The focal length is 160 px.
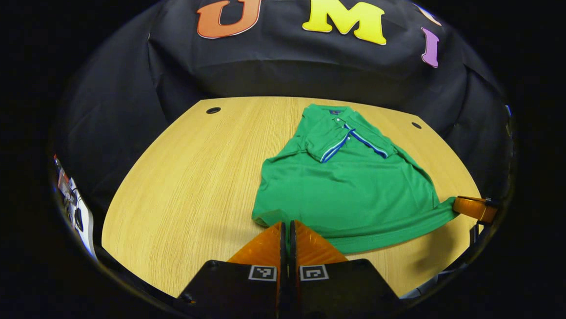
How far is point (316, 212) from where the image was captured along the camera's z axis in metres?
0.22

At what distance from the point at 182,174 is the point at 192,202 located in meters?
0.09

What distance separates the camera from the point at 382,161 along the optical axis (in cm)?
28.5

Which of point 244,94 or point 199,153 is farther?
point 244,94

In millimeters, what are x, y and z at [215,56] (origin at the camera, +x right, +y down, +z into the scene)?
(-270, -459, 448)

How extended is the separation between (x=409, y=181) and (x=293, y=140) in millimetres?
272

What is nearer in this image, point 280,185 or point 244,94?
point 280,185

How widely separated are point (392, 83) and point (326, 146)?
0.51 meters

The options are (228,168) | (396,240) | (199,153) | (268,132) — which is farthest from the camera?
(268,132)

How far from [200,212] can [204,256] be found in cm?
8.5

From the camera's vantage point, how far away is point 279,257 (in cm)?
8.4

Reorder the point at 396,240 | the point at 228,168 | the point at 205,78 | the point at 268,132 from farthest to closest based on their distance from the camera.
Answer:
the point at 205,78 → the point at 268,132 → the point at 228,168 → the point at 396,240

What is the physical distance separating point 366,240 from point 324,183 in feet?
0.42

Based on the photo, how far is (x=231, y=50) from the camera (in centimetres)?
43.7

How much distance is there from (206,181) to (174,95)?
0.60 meters

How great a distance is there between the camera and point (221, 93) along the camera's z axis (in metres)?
0.58

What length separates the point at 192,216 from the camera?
211 mm

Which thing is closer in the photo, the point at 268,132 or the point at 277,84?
the point at 268,132

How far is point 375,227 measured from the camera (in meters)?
0.18

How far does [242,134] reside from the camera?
381 mm

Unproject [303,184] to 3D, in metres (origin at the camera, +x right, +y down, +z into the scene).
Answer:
(0.034, 0.048, 0.255)

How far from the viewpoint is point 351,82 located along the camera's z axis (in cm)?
51.6

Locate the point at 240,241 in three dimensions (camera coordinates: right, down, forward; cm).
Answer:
(-6.1, 13.1, 18.7)
